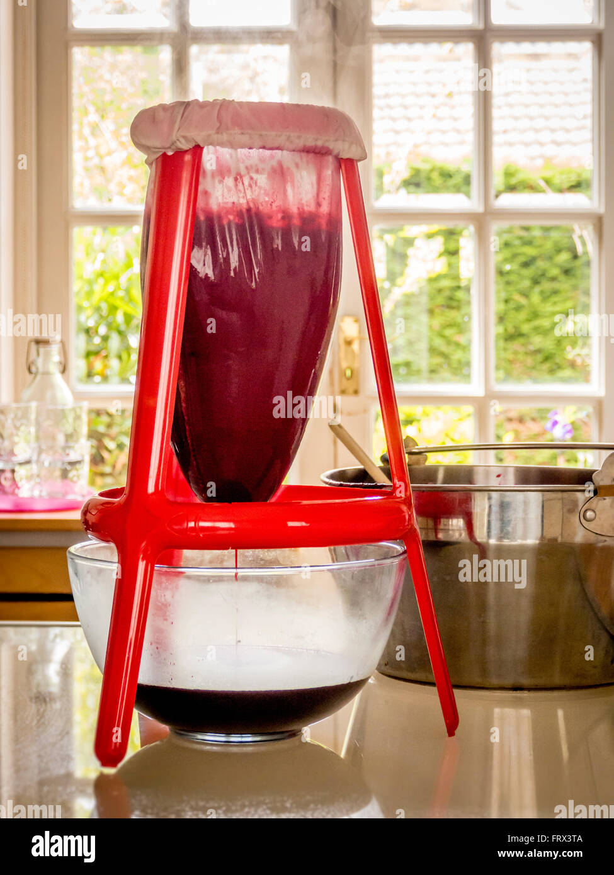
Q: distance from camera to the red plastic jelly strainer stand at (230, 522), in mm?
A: 874 mm
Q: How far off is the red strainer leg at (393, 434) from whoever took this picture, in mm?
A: 990 mm
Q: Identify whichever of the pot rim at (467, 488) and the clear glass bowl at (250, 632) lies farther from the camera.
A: the pot rim
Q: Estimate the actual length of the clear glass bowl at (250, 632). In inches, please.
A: 8 in
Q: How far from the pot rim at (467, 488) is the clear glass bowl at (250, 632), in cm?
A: 24 cm
